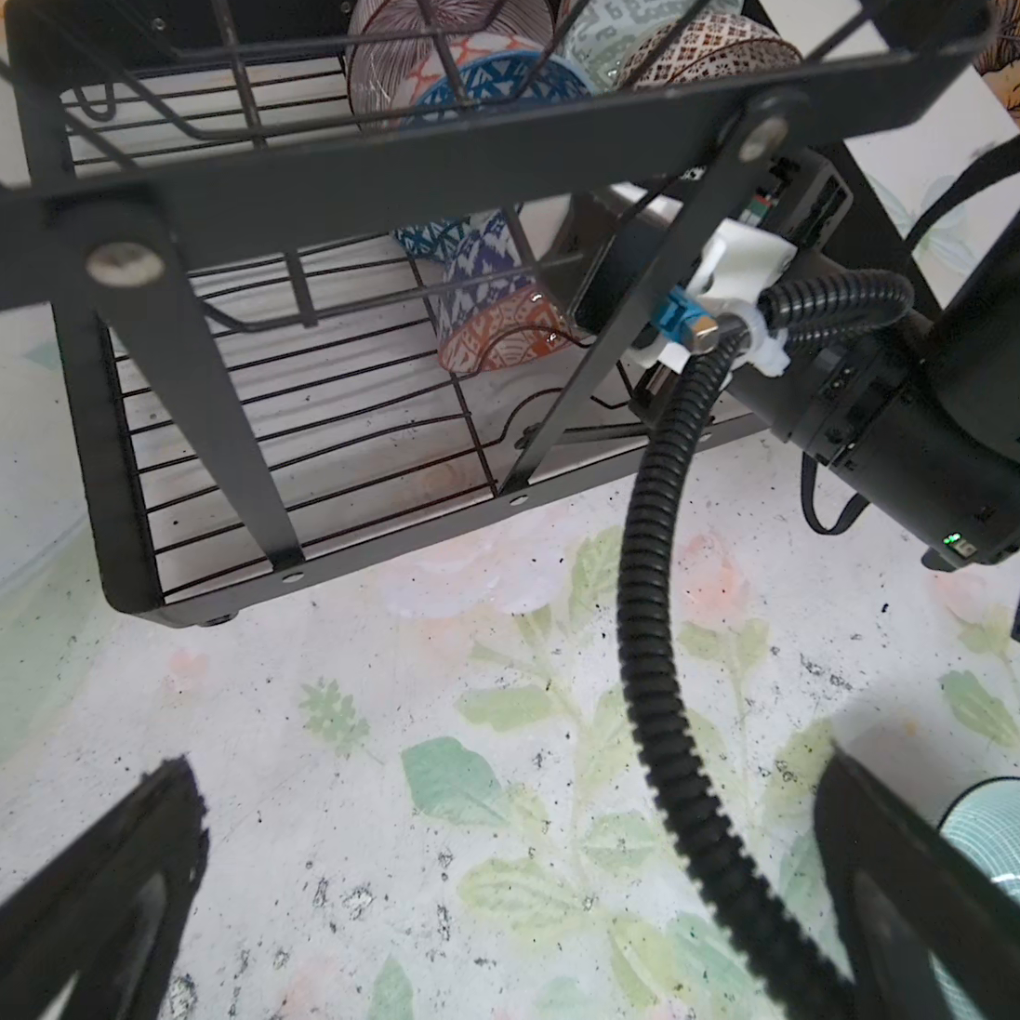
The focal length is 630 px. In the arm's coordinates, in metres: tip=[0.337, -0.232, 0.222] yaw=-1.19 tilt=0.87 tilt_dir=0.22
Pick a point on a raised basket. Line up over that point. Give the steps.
Raised basket: at (319, 185)
Going straight down, the gripper lands at: (420, 747)
Offset right in the picture ≈ -0.032 m
Offset up in the picture ≈ 0.072 m
Picture right, in the arm's axes = (cos(yaw), sin(yaw)) = (cos(-1.19), sin(-1.19)) = (0.372, -0.928)
Picture up, in the arm's axes = (-sin(yaw), cos(yaw)) = (0.928, 0.372)
Move = offset right · picture right + offset up · picture up = -0.032 · (0.372, -0.928) + 0.072 · (0.928, 0.372) = (0.055, 0.056) m
Goal = tip + move = (0.337, -0.232) + (0.055, 0.056) = (0.392, -0.176) m
Distance to move = √(0.055² + 0.056²) = 0.078 m
Lined up already (within 0.02 m)? 0.078 ≥ 0.02, so no
